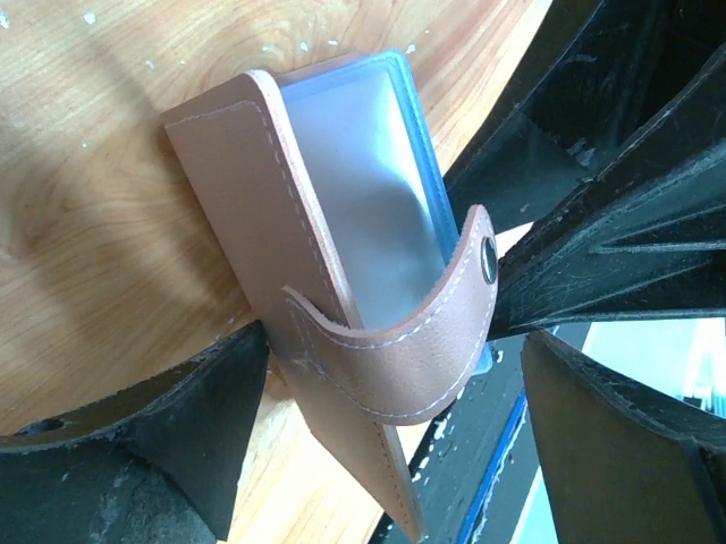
The brown wallet, left or right of the fingertips, and how much in m? Round it.

0.03 to the left

Let me know the depth of the card holder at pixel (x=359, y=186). Answer in m. Round it. Leave out the unit.

0.12

